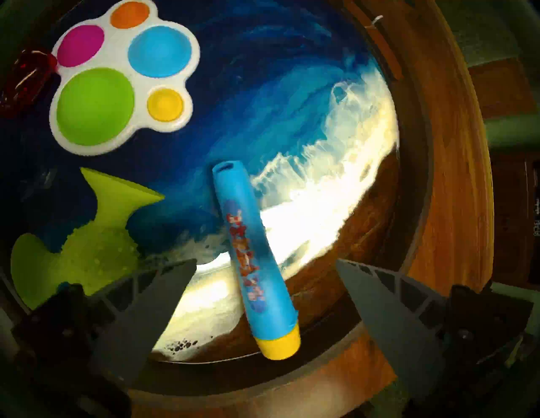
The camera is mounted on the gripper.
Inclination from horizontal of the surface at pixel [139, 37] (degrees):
9
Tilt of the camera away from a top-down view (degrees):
20
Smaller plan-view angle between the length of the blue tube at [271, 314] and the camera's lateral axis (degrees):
78
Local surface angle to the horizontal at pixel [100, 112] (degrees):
15
